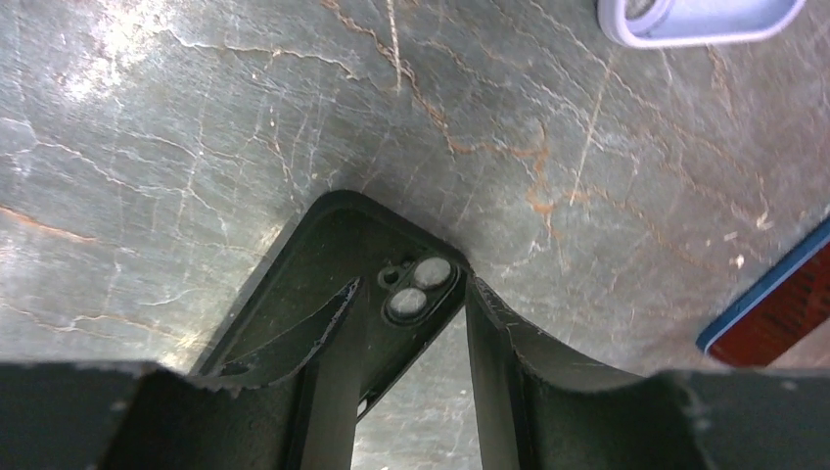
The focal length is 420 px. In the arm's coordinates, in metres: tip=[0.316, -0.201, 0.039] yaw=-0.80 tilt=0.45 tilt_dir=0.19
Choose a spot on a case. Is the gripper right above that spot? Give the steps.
Case: pixel (313, 294)
Where the gripper would land: (401, 254)
Gap right in the image ~ -0.036 m
Gap up in the image ~ -0.014 m
Image right, in the arm's axes = (cos(yaw), sin(yaw)) = (cos(-0.80), sin(-0.80)) = (0.697, -0.717)
Image up, in the arm's axes = (-sin(yaw), cos(yaw)) = (0.717, 0.697)
Move = gap right * image right + gap up * image up = -0.036 * (0.697, -0.717) + (-0.014) * (0.717, 0.697) = (-0.035, 0.016) m
Goal = tip + move = (0.316, -0.201) + (-0.035, 0.016) = (0.281, -0.185) m
Length of the move = sqrt((-0.035)**2 + 0.016**2) = 0.038 m
Lined up (within 0.02 m)? 0.038 >= 0.02, so no
